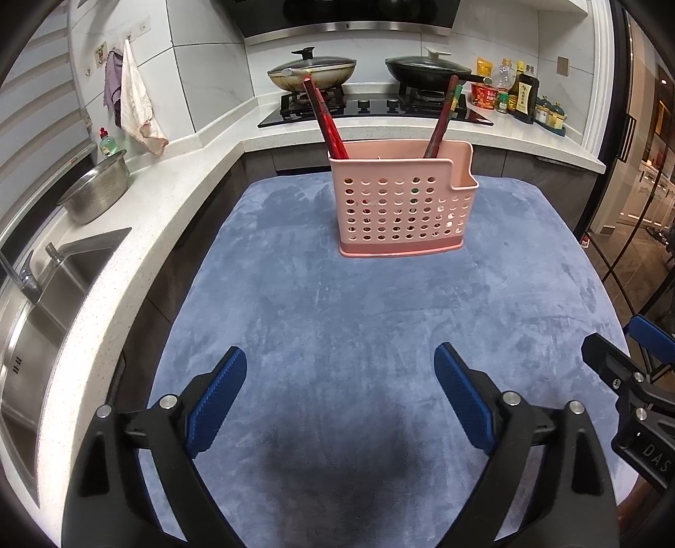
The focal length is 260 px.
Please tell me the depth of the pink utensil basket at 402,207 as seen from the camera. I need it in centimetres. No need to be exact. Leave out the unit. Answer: 30
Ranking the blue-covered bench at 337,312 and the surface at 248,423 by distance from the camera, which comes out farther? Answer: blue-covered bench at 337,312
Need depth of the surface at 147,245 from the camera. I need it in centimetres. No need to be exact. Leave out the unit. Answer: 34
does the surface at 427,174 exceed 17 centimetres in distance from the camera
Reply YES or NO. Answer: YES.
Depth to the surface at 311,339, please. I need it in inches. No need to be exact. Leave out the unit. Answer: 11
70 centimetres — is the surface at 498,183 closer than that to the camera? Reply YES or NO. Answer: YES.
